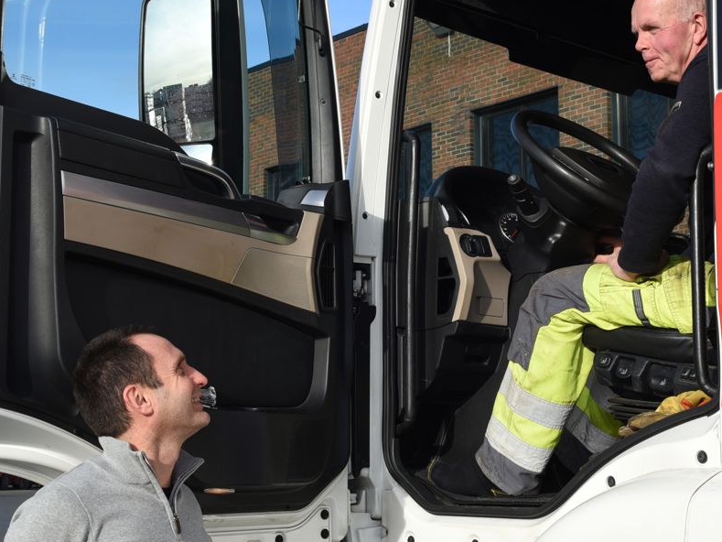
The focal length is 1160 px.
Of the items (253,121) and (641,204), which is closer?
(641,204)

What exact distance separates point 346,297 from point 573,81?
135 cm

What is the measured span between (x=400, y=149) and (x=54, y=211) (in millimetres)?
1047

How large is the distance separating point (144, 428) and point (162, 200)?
63cm

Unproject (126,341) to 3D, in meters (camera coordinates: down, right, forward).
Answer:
(0.15, -0.49, 2.45)

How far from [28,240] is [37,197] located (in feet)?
0.32

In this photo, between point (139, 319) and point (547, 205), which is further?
point (547, 205)

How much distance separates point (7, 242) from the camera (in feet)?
8.55

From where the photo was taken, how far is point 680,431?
2.21 m

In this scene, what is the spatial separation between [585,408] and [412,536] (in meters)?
0.59

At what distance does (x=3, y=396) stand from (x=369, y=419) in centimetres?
104

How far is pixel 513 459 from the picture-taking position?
2.90 m

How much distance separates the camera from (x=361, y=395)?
320cm

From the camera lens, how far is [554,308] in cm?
284

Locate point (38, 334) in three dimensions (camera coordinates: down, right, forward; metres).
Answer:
(0.14, -0.71, 2.61)

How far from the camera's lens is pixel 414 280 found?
3.26 metres

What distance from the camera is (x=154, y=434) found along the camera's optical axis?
95.0 inches

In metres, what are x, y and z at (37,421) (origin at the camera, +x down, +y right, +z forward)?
(0.33, -0.71, 2.58)

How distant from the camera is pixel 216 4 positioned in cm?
340

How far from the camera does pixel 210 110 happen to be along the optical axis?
10.9ft

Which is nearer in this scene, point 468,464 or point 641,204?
point 641,204
